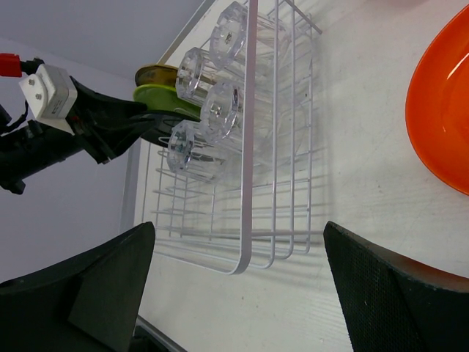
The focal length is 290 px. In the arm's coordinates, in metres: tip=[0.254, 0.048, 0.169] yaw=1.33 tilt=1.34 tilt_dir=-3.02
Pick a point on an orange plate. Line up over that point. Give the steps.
Orange plate: at (437, 104)
Going straight down, the gripper lands at: (398, 230)
Offset right in the image ~ 0.048 m
Offset up in the image ~ 0.091 m
Image right, in the arm's axes = (cos(yaw), sin(yaw)) = (cos(1.33), sin(1.33)) = (0.238, 0.971)
Image up, in the arm's axes = (-sin(yaw), cos(yaw)) = (-0.971, 0.238)
Move = offset right * image right + offset up * image up = 0.048 * (0.238, 0.971) + 0.091 * (-0.971, 0.238) = (-0.077, 0.068) m
New position = tip + move = (0.254, 0.048) + (-0.077, 0.068) = (0.177, 0.116) m
Distance to move = sqrt((-0.077)**2 + 0.068**2) = 0.103 m
Already lined up (within 0.02 m)? 0.103 >= 0.02, so no
